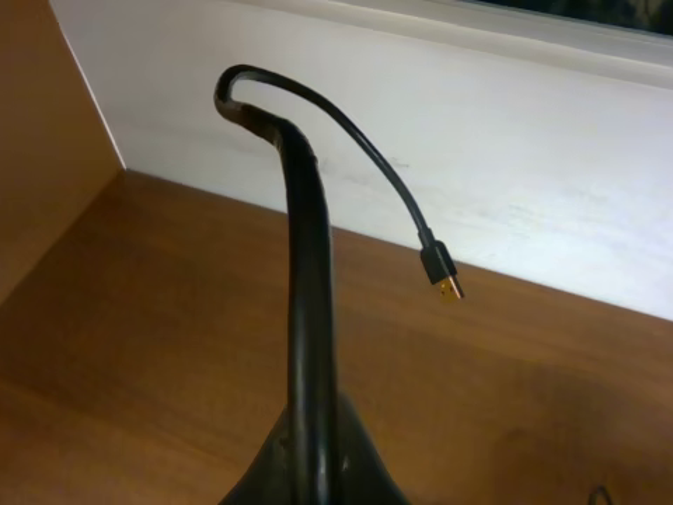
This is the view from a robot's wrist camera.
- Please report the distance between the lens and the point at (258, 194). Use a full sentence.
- From the lens, the point at (258, 194) is about 82.8 centimeters away.
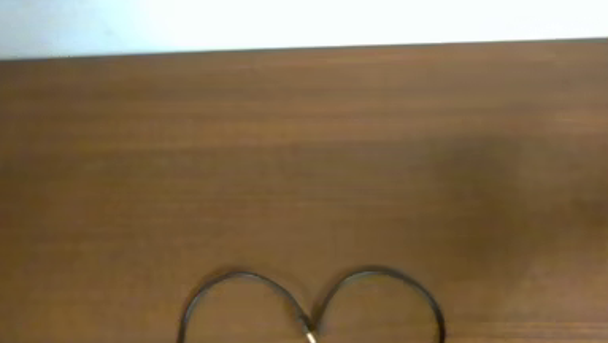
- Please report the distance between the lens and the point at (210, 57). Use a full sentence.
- From the lens, the point at (210, 57) is about 71.7 centimeters away.
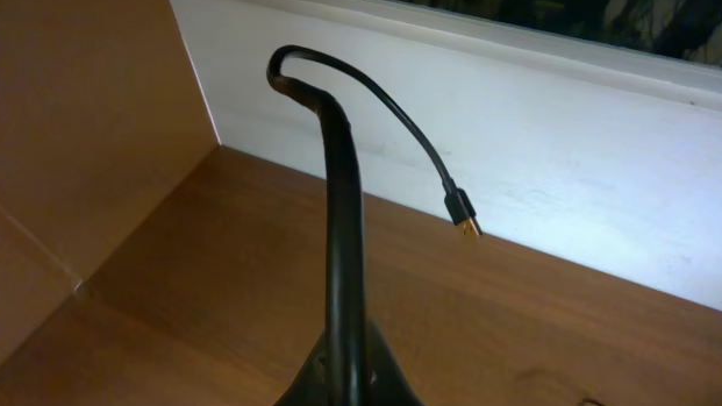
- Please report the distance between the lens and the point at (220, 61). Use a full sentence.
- From the lens, the point at (220, 61) is about 74.0 centimeters away.
